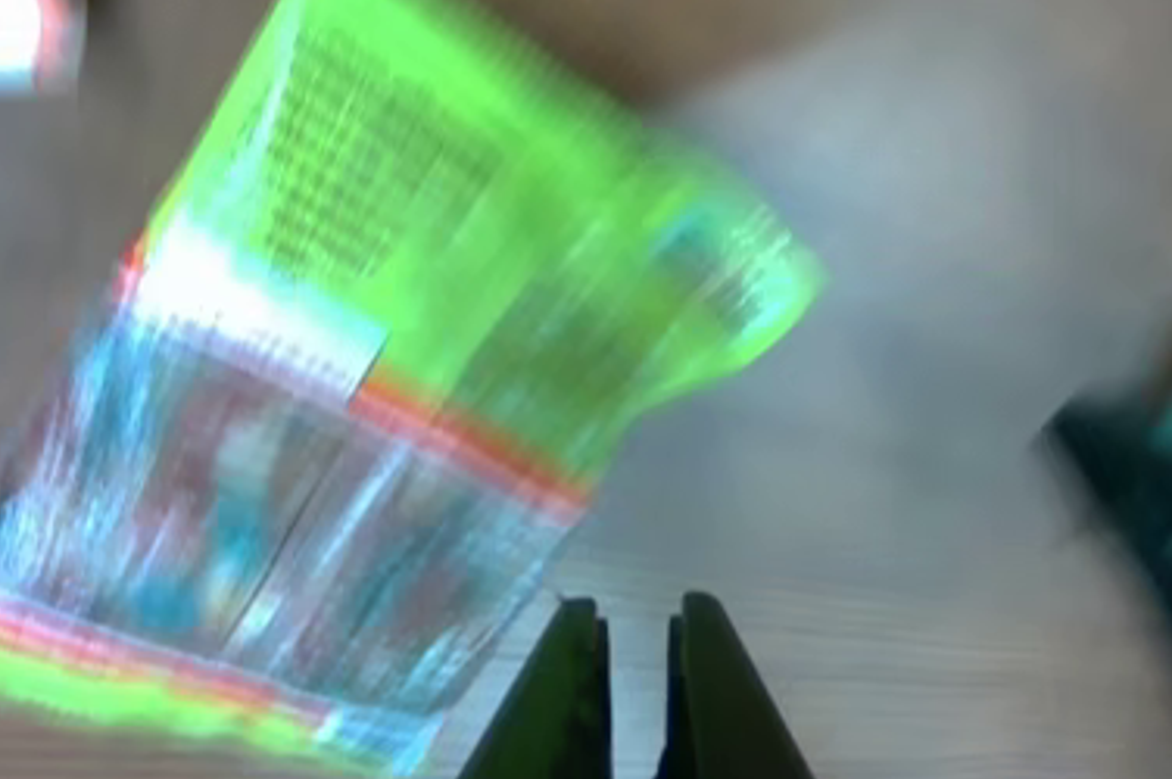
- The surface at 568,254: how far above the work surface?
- 19 millimeters
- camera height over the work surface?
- 218 millimeters
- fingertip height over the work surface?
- 153 millimeters
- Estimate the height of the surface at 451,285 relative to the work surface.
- 19 millimeters
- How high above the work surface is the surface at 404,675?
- 20 millimeters
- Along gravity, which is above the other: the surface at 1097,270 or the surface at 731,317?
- the surface at 731,317
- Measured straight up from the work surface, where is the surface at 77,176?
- 0 millimeters
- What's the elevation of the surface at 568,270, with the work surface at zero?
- 19 millimeters
